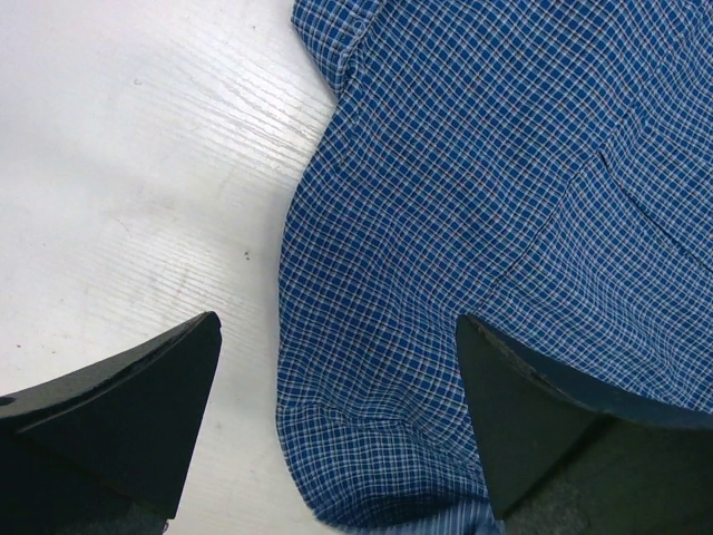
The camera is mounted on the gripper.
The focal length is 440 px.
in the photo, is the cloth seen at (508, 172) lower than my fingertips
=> No.
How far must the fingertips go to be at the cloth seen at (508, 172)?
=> It's 15.1 centimetres.
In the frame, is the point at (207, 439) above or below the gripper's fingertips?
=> The point at (207, 439) appears below the gripper's fingertips in the frame.
